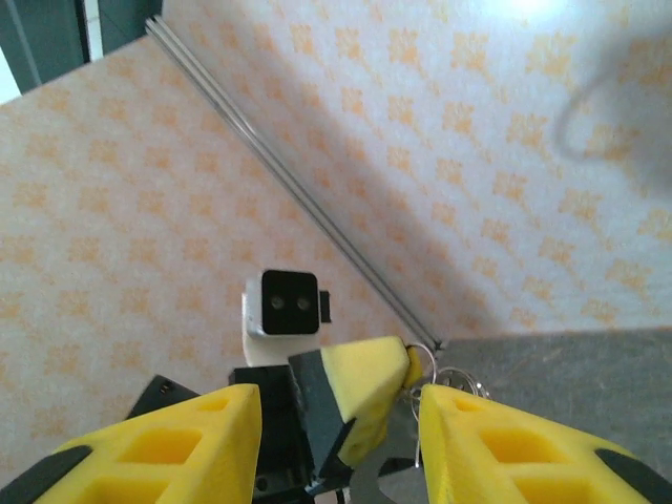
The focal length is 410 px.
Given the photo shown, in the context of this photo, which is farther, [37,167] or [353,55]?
[37,167]

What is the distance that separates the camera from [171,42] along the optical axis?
33.30 inches

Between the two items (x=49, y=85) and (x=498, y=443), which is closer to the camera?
(x=498, y=443)

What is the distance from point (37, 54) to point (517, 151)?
290.4 cm

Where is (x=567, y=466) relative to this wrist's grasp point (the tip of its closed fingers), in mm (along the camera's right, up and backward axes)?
(33, 3, 34)

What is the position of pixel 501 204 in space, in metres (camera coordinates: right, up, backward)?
(0.245, 0.067, -0.623)

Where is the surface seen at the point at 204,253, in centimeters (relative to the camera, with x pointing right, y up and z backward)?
(-27.0, -1.0, -81.4)

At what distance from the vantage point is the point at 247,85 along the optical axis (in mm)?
823

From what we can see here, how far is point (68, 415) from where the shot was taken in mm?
662

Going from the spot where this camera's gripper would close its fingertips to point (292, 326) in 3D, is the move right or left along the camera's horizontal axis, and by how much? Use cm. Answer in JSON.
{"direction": "left", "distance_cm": 3.0}

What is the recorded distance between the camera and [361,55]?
0.605 metres

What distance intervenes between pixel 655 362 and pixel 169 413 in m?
0.658

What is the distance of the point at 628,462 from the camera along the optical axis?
0.198 ft

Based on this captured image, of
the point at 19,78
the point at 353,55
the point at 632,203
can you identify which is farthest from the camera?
the point at 19,78

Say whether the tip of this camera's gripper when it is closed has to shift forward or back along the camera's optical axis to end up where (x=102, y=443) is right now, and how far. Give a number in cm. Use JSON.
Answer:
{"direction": "back", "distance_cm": 2.9}

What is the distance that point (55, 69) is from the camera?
8.250ft

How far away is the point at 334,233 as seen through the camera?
3.070ft

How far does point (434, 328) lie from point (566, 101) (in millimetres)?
625

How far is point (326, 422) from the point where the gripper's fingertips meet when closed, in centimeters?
9.6

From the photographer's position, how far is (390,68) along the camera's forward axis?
0.590m

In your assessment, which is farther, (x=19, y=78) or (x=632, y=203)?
(x=19, y=78)

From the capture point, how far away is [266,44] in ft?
2.338

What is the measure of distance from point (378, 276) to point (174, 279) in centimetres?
44.6

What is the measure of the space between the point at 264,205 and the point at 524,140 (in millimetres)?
545

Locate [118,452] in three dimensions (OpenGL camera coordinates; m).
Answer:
(-0.034, -0.031, -0.063)

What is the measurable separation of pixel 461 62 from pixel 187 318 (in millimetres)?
632

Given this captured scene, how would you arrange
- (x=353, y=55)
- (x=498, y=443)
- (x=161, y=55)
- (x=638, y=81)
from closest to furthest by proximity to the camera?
(x=498, y=443) < (x=638, y=81) < (x=353, y=55) < (x=161, y=55)
